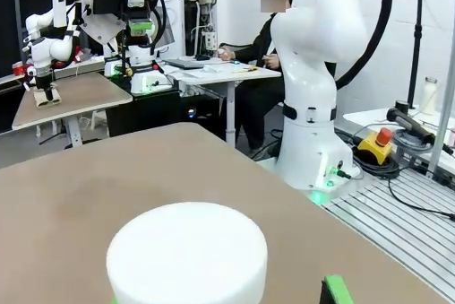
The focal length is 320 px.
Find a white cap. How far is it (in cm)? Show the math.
Location: (186, 264)
Edges: (107, 270), (265, 270)
Size in the image = 265 - 107 = 158 px
Actual size ≈ 5.2 cm
Distance = focal length × actual size / size in the image = 320 × 5.2 / 158 = 10.5 cm
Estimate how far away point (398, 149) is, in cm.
84.7
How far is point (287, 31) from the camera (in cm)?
57.7
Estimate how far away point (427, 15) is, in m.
1.63
